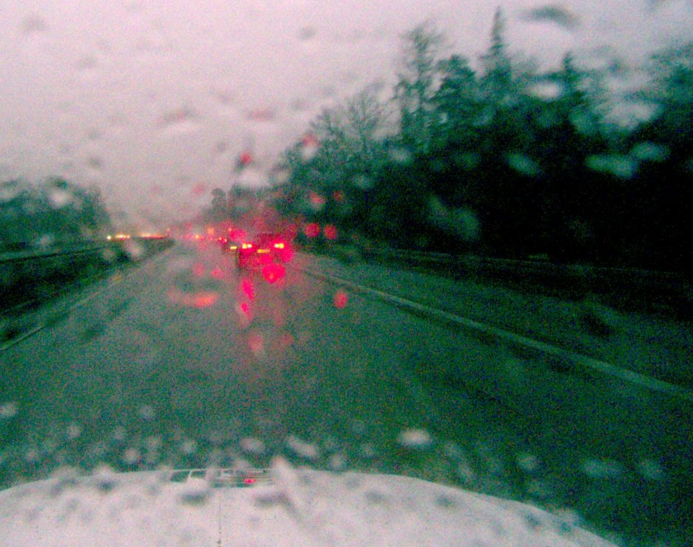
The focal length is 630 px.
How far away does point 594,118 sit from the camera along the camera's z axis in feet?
191

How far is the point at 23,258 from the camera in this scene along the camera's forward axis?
16.3 metres

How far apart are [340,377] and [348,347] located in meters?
1.59

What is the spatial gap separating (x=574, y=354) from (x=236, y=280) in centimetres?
1623

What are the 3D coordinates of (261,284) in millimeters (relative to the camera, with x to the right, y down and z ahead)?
(-3264, 412, 23485)

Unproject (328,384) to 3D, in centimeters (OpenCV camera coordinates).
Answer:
(-23, 108, 642)

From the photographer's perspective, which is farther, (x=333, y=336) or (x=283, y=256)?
(x=283, y=256)

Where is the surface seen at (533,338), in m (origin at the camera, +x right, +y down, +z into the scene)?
(2.51, 0.88, 9.68)

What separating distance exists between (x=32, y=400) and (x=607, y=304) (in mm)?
12103

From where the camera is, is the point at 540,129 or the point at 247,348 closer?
the point at 247,348

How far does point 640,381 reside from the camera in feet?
23.5

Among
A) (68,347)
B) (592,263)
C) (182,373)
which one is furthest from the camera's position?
(592,263)

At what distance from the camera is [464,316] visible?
11.8 m

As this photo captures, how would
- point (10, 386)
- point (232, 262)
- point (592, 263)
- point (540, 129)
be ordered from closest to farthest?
point (10, 386) → point (592, 263) → point (232, 262) → point (540, 129)

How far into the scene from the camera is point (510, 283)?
1905 centimetres

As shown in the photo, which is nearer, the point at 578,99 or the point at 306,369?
the point at 306,369

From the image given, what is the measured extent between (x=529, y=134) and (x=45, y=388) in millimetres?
26977

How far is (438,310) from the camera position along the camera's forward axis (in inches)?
506

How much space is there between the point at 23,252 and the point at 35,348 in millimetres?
10033

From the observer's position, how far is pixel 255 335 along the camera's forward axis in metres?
9.20

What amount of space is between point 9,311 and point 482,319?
872cm

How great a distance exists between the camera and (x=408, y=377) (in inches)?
274

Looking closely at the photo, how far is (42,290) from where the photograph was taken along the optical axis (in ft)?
46.8
